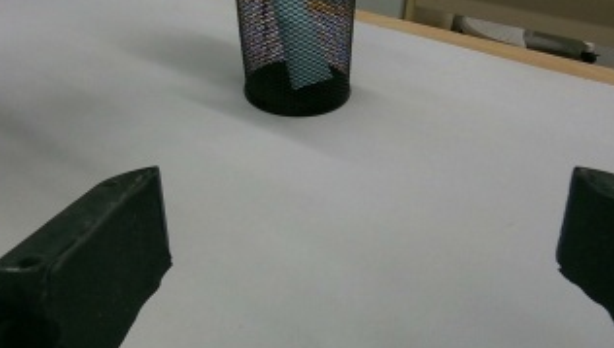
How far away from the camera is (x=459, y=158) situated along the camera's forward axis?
0.264 meters

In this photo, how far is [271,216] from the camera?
22.4 centimetres

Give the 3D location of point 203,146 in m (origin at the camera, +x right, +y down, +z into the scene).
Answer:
(-0.066, -0.018, 0.272)

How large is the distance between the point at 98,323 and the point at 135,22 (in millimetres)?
448

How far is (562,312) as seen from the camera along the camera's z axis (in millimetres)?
179

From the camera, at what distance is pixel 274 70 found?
284mm

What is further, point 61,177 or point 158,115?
point 158,115

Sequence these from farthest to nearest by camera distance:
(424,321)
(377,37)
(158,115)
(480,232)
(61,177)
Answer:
(377,37), (158,115), (61,177), (480,232), (424,321)

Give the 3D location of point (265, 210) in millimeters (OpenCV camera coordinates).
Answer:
(-22, 19, 227)

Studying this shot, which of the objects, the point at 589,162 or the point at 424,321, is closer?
the point at 424,321

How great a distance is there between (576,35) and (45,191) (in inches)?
57.06

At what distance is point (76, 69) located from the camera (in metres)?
0.358

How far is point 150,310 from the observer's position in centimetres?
18.1

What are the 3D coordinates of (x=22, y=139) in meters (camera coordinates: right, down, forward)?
(-0.182, -0.023, 0.276)

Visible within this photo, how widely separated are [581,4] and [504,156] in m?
1.233

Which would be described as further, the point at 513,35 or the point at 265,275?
the point at 513,35

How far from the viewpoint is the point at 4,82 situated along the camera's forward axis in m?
0.337

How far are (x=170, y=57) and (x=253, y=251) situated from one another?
9.64 inches

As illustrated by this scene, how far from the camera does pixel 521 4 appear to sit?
1.266m

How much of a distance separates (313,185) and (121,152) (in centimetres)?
12.3

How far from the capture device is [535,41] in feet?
6.207

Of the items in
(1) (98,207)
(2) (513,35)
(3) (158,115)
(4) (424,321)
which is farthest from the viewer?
(2) (513,35)

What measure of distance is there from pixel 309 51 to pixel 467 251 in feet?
0.514
